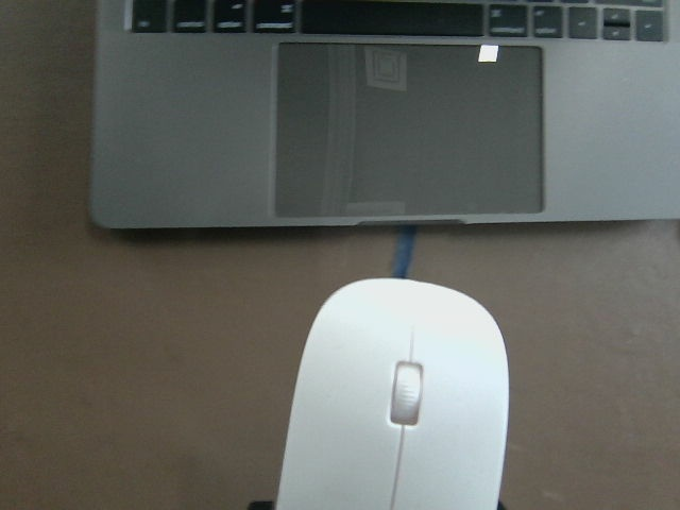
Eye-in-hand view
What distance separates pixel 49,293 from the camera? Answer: 23.4 cm
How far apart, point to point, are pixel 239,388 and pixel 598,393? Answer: 18.4 cm
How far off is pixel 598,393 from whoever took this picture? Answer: 25.7 cm
